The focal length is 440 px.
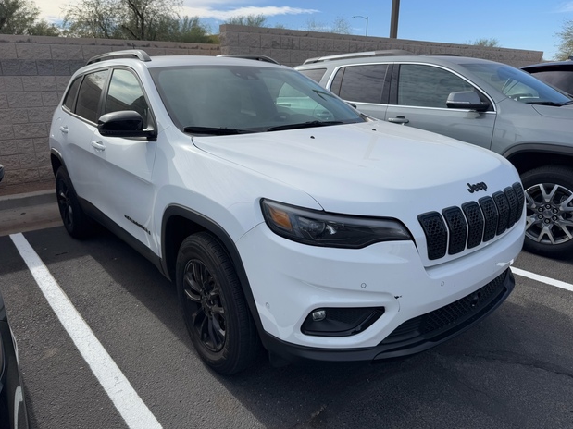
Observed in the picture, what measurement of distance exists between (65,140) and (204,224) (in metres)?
2.84

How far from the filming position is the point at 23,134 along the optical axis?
23.2 ft

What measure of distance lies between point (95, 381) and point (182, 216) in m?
1.10

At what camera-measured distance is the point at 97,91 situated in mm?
4021

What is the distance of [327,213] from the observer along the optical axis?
1.98 metres

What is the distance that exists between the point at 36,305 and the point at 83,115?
71.2 inches

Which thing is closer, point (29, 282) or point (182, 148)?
point (182, 148)

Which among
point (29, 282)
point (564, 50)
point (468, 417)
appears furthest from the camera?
point (564, 50)

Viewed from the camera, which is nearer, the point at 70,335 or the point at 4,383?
the point at 4,383

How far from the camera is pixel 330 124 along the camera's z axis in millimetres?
3326

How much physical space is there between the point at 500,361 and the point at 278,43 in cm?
791

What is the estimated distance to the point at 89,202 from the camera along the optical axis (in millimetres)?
4111

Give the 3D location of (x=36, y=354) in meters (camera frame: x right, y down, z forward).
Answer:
(-1.63, 0.91, 2.88)

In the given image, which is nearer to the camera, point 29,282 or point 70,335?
point 70,335

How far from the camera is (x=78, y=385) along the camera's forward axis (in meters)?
2.60

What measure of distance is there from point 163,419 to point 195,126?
1.73 meters

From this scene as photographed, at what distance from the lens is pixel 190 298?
2.70 metres

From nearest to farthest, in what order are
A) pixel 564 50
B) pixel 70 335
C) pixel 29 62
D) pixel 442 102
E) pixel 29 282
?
pixel 70 335 → pixel 29 282 → pixel 442 102 → pixel 29 62 → pixel 564 50

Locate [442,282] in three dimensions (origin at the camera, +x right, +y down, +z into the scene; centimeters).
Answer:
(74, 32, 209)

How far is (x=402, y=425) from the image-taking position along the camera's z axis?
89.1 inches

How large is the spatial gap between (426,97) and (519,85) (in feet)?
3.26

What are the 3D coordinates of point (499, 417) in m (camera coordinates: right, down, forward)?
(1.11, 1.06, 2.31)

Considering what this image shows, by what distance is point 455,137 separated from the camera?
4.70 meters
